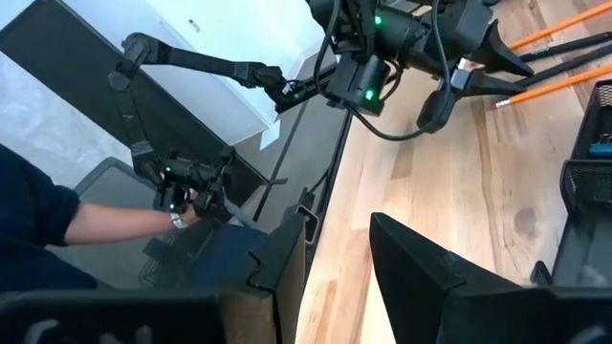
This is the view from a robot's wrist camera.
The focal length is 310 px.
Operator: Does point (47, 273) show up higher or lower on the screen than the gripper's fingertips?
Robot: lower
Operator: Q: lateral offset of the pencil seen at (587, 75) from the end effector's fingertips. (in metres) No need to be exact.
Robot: 0.29 m to the right
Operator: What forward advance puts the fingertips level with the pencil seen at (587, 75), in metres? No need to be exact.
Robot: 0.25 m
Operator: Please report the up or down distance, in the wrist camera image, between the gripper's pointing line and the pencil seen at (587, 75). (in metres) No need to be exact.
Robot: 0.04 m up
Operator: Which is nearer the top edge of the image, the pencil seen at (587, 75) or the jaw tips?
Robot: the pencil seen at (587, 75)
